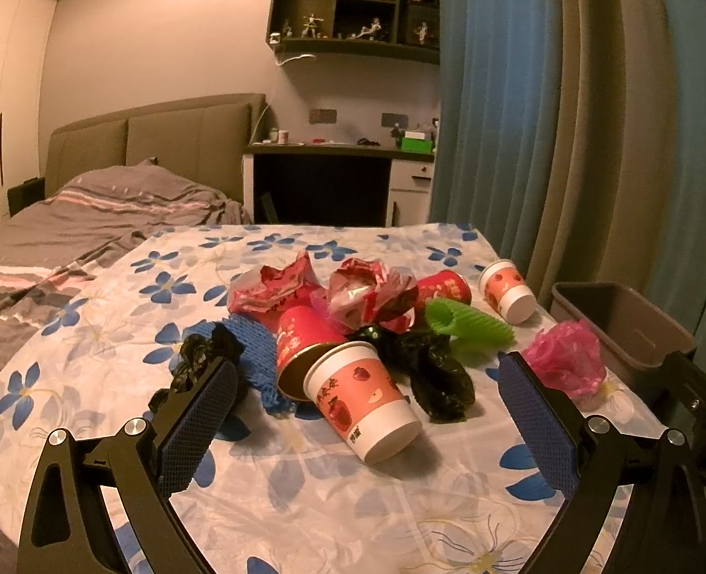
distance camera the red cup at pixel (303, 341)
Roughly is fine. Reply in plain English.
I'd say 270 mm.
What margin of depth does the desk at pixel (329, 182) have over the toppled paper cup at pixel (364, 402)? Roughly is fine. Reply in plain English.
1455 mm.
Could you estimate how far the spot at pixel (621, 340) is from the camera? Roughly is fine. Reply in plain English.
461 mm, roughly.
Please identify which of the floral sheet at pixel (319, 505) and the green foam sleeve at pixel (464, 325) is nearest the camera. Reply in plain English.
The floral sheet, I think.
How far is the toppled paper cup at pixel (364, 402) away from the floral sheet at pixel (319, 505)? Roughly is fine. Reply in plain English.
That's roughly 86 mm.
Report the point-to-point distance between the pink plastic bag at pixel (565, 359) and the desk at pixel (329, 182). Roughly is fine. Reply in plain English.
Looks like 1578 mm.
